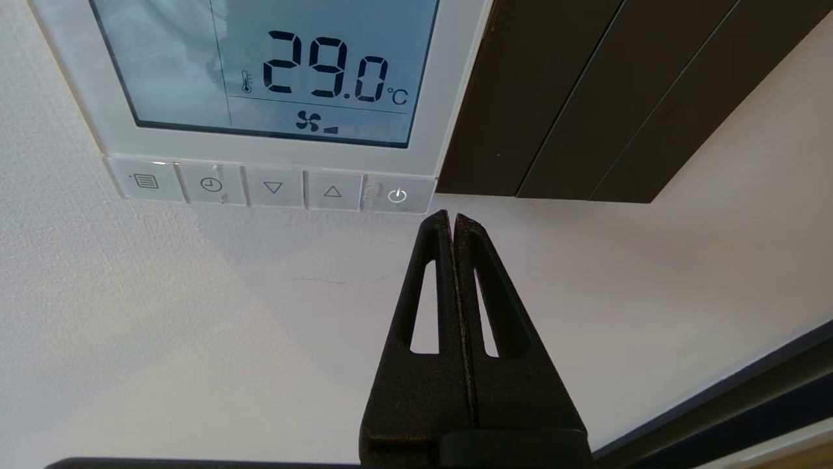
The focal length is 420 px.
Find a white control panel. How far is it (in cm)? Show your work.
Location: (456, 85)
Opposite edges: (81, 107), (460, 107)
Span in pixels = 460 − 81 = 379 px
Physical span ≈ 8.3 cm
Depth = focal length × physical span / span in pixels = 420 × 8.3 / 379 = 9.2 cm
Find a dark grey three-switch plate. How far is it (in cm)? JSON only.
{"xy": [585, 98], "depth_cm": 11.1}
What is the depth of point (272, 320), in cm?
18.7
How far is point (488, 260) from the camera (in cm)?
11.0
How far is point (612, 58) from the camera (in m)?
0.103
